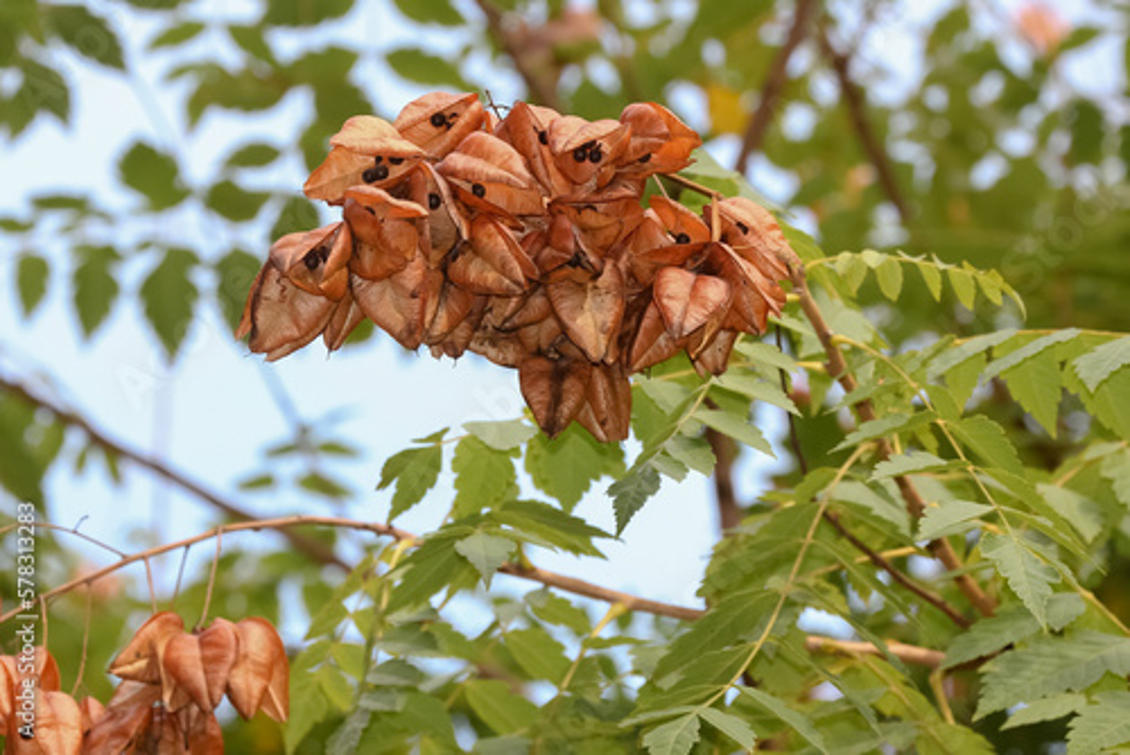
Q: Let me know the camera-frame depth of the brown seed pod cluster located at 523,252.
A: approximately 71.0 cm
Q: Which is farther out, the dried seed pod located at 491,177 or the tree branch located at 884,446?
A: the tree branch
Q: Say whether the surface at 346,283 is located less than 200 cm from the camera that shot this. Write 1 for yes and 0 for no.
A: 1
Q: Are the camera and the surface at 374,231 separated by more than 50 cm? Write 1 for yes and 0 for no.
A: 1
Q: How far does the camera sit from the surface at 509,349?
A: approximately 76.0 cm
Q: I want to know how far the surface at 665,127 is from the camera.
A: approximately 74.1 cm
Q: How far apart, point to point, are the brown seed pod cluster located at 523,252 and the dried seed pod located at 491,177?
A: approximately 2.9 cm
